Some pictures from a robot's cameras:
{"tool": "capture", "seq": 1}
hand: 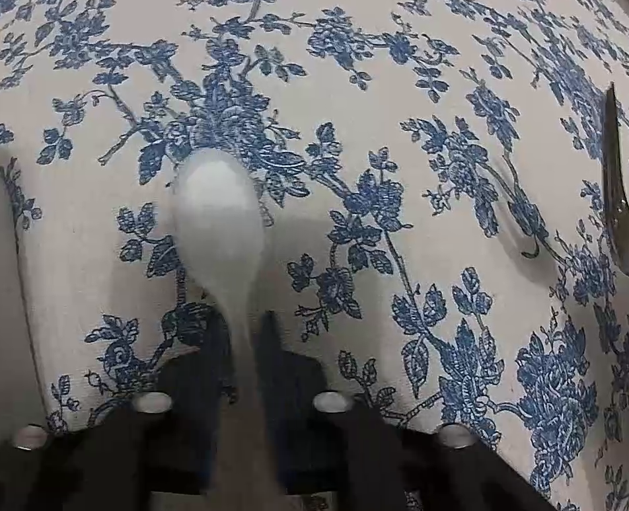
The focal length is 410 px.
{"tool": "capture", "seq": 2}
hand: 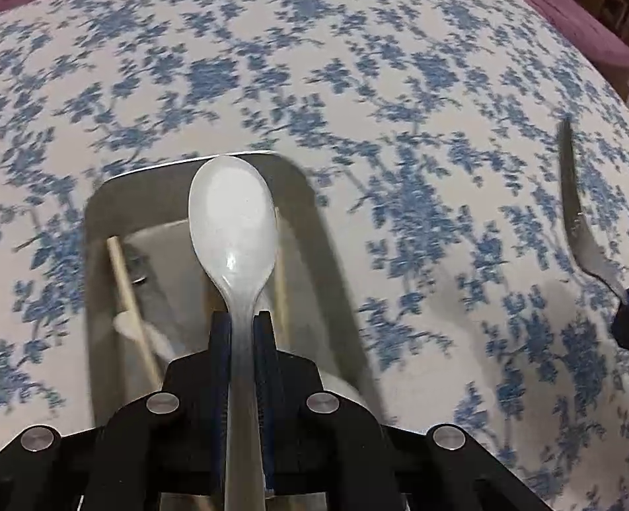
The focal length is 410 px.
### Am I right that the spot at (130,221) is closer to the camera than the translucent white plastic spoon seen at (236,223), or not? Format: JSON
{"answer": false}

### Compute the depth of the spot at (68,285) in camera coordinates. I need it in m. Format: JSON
{"answer_m": 0.218}

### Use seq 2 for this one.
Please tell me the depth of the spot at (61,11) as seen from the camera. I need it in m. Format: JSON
{"answer_m": 0.375}

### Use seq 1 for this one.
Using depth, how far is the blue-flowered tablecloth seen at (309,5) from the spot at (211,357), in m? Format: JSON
{"answer_m": 0.186}

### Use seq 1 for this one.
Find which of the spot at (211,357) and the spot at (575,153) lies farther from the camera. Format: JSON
{"answer": "spot at (575,153)"}

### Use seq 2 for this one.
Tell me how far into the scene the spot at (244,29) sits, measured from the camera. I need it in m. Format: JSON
{"answer_m": 0.377}

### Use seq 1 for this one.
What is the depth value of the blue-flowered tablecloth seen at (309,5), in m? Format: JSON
{"answer_m": 0.190}

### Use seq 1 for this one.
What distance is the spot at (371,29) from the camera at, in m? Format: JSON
{"answer_m": 0.189}

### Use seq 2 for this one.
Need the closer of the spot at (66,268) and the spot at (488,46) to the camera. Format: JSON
{"answer": "spot at (66,268)"}

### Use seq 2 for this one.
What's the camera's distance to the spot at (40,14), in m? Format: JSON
{"answer_m": 0.370}

